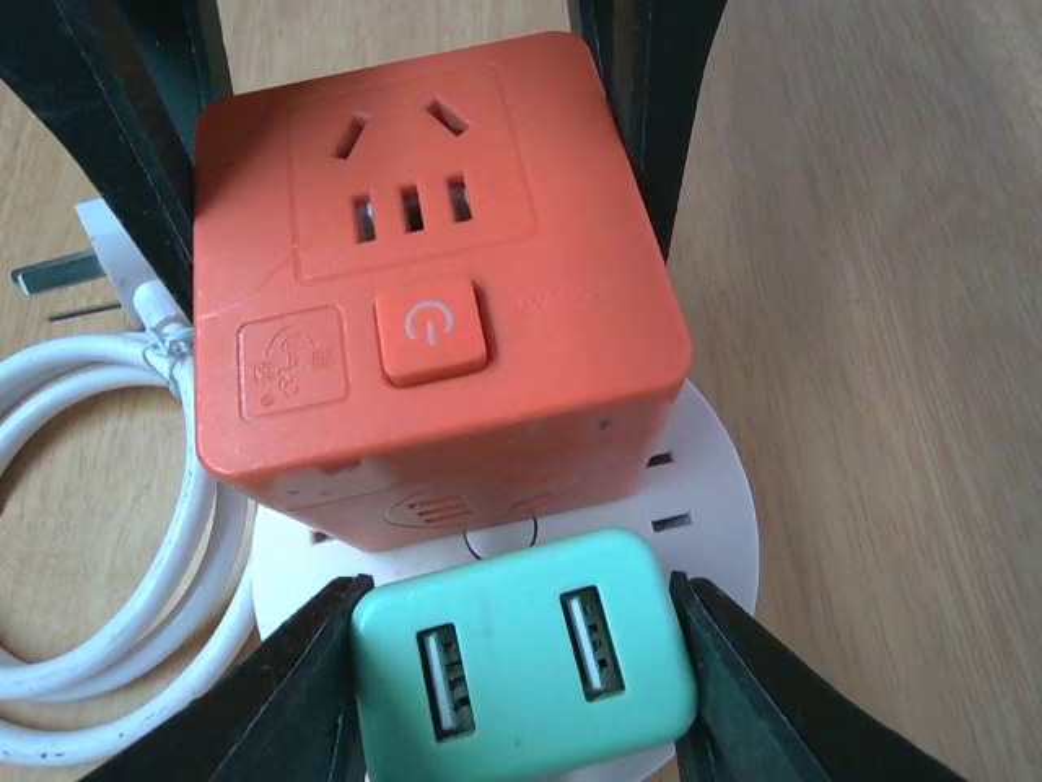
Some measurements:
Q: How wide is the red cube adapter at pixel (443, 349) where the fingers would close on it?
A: Roughly 0.056 metres.
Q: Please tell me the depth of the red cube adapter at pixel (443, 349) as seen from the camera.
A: Roughly 0.072 metres.
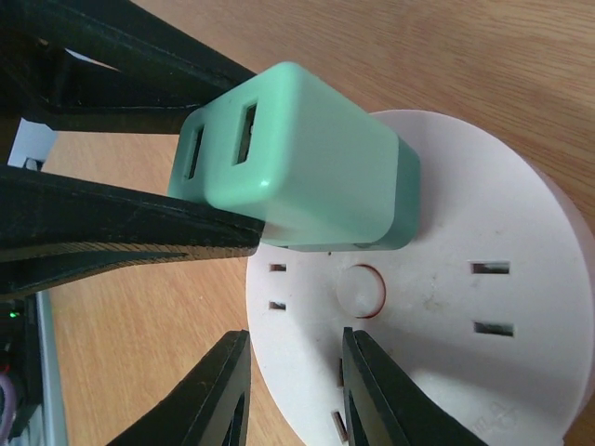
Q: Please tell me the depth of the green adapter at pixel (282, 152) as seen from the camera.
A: Roughly 0.058 metres.
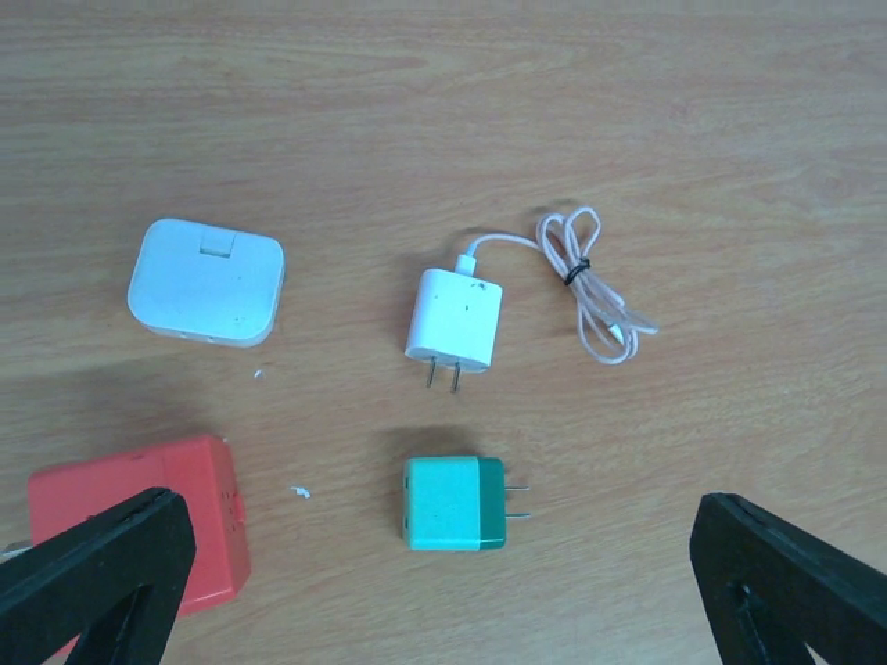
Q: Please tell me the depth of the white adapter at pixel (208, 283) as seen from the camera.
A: Roughly 0.254 metres.
